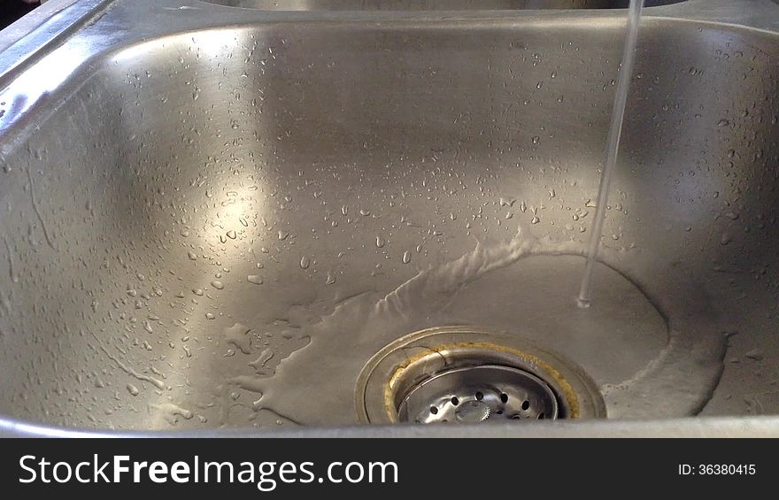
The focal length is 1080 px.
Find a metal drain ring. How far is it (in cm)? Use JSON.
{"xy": [470, 360], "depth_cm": 51.4}
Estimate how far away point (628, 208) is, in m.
0.562
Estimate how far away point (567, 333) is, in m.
0.519
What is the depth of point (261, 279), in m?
0.541
